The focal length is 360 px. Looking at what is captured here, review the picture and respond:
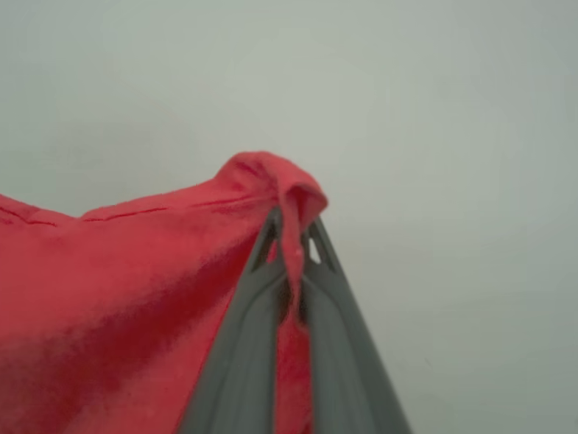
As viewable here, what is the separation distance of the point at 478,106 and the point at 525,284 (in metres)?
0.19

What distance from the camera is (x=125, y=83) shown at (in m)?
0.49

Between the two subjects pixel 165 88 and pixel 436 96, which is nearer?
pixel 436 96

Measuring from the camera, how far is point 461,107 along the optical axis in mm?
370

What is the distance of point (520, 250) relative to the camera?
363mm

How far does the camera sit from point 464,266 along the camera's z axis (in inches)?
15.27

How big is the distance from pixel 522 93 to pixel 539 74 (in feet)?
0.11

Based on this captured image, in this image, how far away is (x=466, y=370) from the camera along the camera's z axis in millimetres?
426

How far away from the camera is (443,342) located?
0.42 metres

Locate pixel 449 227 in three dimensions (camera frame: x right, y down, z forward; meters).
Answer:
(0.169, 0.010, 0.381)

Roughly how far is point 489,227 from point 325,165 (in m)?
0.18

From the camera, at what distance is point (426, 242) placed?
0.39 meters

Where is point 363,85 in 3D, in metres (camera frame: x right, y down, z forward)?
(0.080, -0.144, 0.384)

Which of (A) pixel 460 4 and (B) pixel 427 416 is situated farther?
(B) pixel 427 416

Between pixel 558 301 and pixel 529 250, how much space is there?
0.205 feet

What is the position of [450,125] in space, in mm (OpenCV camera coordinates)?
(167, -95, 367)

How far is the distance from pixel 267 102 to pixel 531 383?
436 mm

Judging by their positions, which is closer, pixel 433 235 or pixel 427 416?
pixel 433 235

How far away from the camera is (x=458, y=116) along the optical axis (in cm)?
36.8

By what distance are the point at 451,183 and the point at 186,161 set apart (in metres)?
0.32

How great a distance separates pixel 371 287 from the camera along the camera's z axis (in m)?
0.43
